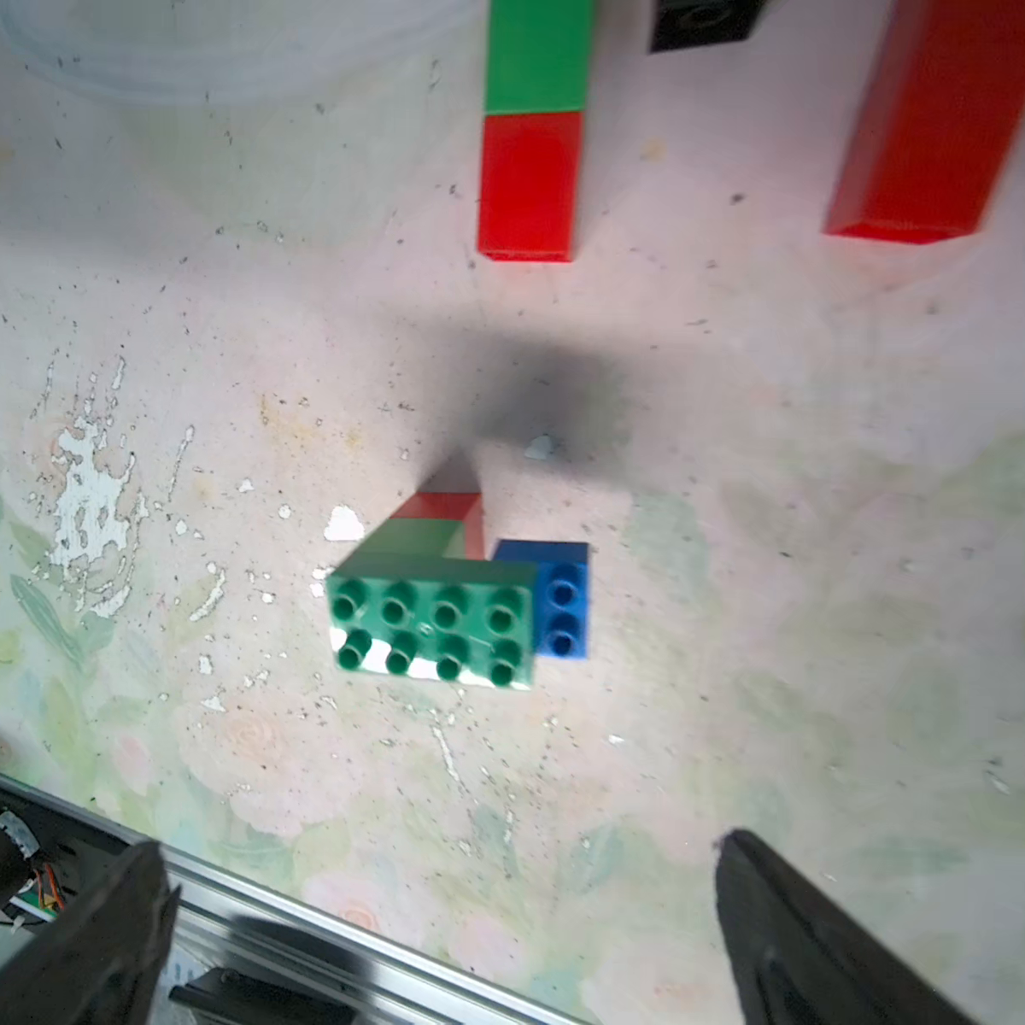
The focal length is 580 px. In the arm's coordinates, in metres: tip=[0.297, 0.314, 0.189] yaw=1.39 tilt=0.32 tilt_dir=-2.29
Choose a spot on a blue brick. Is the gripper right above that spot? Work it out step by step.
Blue brick: at (560, 582)
Where the gripper would land: (505, 637)
Error right in the picture: about 0.013 m
Error up in the picture: about 0.010 m
Picture right, in the arm's axes = (cos(yaw), sin(yaw)) = (cos(1.39), sin(1.39)) = (0.180, 0.984)
Picture up, in the arm's axes = (-sin(yaw), cos(yaw)) = (-0.984, 0.180)
Move = error right * picture right + error up * picture up = 0.013 * (0.180, 0.984) + 0.010 * (-0.984, 0.180) = (-0.007, 0.015) m
Goal = tip + move = (0.297, 0.314) + (-0.007, 0.015) = (0.290, 0.329) m
Distance to move = sqrt((-0.007)^2 + 0.015^2) = 0.017 m
Lined up (within 0.02 m)? 0.017 < 0.02, so yes
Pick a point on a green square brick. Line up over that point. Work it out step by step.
Green square brick: at (532, 44)
Where the gripper would land: (505, 637)
Error right in the picture: about -0.008 m (measured in the arm's xy plane; from this camera angle, the point appears right of the landing spot)
Error up in the picture: about 0.157 m
Picture right, in the arm's axes = (cos(yaw), sin(yaw)) = (cos(1.39), sin(1.39)) = (0.180, 0.984)
Picture up, in the arm's axes = (-sin(yaw), cos(yaw)) = (-0.984, 0.180)
Move = error right * picture right + error up * picture up = -0.008 * (0.180, 0.984) + 0.157 * (-0.984, 0.180) = (-0.156, 0.020) m
Goal = tip + move = (0.297, 0.314) + (-0.156, 0.020) = (0.141, 0.334) m
Distance to move = sqrt((-0.156)^2 + 0.020^2) = 0.157 m
Lined up to begin with (within 0.02 m)? 0.157 >= 0.02, so no
